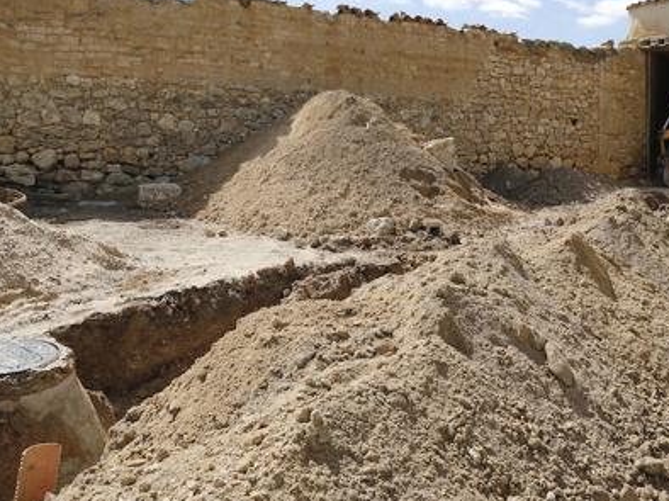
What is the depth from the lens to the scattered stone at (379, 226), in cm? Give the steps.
Opposite edges: (365, 229), (396, 225)
Physical span parallel to the image plane: about 31.3 cm
Span in the image = sqrt((396 - 365)^2 + (229 - 225)^2) = 31 px
Focal length: about 720 px
Depth = focal length * physical span / span in the image = 720 * 31.3 / 31 = 727.0 cm
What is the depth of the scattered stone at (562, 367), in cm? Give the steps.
Opposite edges: (547, 342), (572, 387)
Physical span parallel to the image plane: about 26.8 cm
Span in the image = sqrt((572 - 547)^2 + (387 - 342)^2) = 51 px
Depth = focal length * physical span / span in the image = 720 * 26.8 / 51 = 378.4 cm
